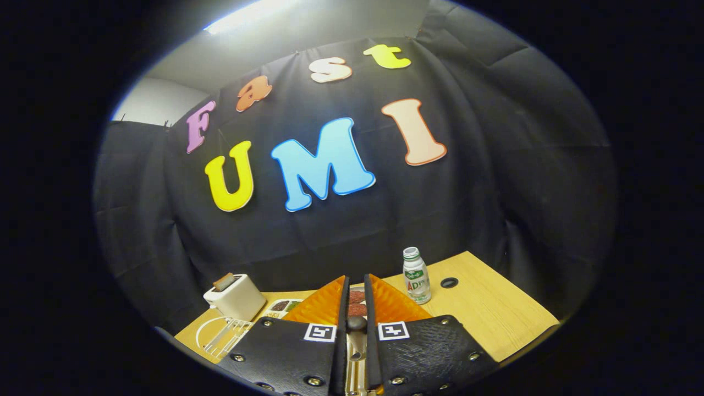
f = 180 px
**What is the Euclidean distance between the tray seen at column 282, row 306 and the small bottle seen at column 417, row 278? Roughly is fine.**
0.49 m

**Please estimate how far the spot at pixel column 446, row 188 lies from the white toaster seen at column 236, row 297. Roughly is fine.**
0.87 m

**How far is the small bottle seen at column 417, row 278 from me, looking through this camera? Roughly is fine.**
0.37 m

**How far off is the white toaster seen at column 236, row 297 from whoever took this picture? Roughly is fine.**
0.43 m

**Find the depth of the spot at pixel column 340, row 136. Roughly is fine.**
0.63 m

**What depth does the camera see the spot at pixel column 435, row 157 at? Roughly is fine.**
0.60 m

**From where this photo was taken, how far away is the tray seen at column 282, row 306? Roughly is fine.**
0.52 m

